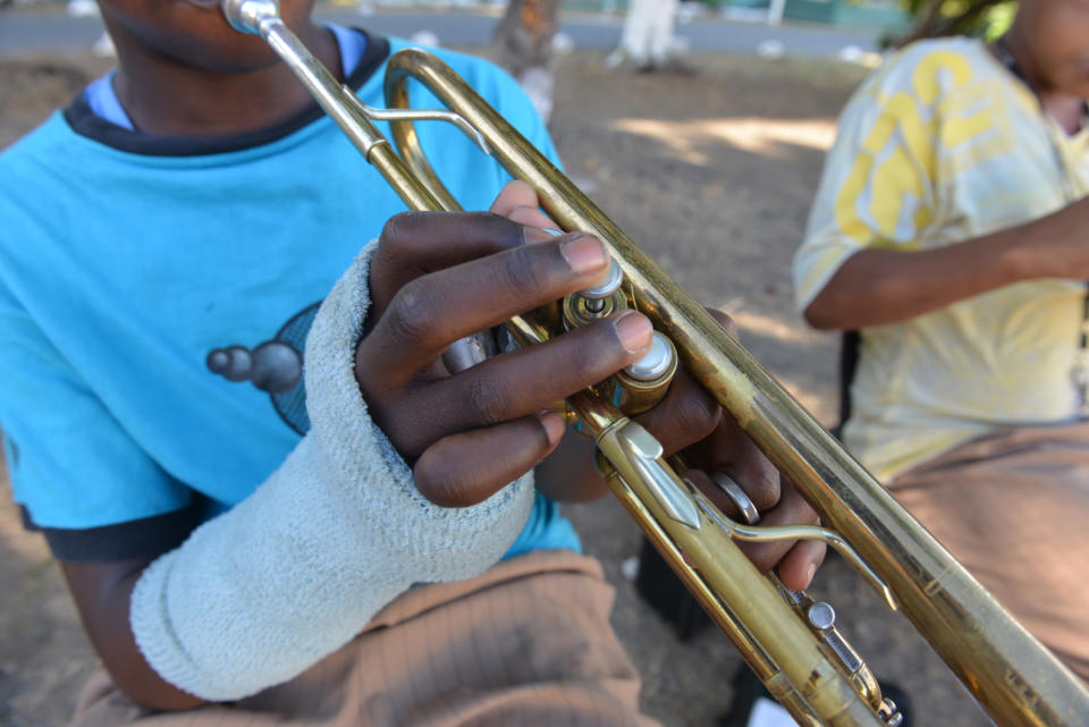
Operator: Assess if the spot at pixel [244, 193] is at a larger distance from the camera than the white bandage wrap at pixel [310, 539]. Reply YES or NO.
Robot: YES
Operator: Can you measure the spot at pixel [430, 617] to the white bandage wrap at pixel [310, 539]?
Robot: They're about 106mm apart.
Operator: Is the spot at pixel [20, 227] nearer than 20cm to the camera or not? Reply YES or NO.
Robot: NO
